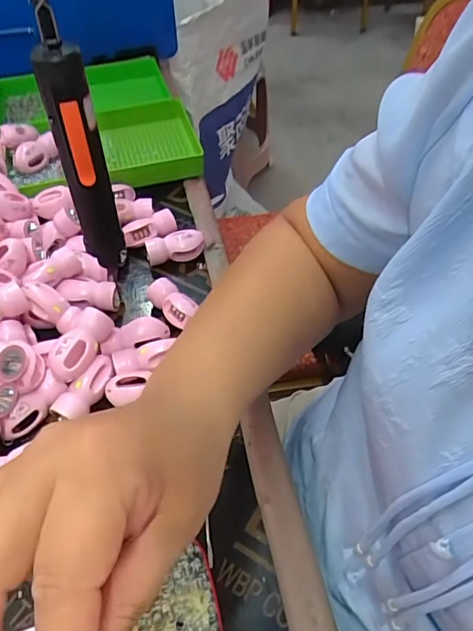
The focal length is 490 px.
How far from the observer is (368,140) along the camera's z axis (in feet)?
1.12

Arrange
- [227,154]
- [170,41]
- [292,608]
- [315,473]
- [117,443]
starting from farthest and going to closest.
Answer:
[227,154] > [170,41] > [315,473] > [292,608] > [117,443]

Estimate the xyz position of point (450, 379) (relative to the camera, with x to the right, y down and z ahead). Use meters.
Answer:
(0.102, 0.030, 0.231)

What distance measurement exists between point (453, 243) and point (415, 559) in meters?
0.17

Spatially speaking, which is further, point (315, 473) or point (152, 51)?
point (152, 51)

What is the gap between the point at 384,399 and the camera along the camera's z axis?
26.2 centimetres

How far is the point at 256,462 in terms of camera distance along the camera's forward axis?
0.39 m

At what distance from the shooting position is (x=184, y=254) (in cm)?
54.6

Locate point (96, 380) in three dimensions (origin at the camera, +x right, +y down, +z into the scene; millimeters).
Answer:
(-123, 57, 425)

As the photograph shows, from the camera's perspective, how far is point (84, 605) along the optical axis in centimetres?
15.5

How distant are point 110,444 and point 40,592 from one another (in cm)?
5.0

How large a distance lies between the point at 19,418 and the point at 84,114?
0.816ft

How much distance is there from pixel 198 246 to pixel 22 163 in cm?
26.3

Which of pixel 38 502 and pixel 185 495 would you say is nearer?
pixel 38 502

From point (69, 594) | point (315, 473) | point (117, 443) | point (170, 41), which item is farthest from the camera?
point (170, 41)

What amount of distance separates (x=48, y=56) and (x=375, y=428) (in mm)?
302

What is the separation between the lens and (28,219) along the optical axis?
1.731 feet

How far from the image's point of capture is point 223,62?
3.400 ft

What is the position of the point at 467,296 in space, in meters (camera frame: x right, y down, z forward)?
(0.110, -0.009, 0.232)

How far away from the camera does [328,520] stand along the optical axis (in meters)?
0.38

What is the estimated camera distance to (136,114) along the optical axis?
2.338 ft

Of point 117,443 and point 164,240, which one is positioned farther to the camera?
point 164,240

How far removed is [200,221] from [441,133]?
0.37 meters
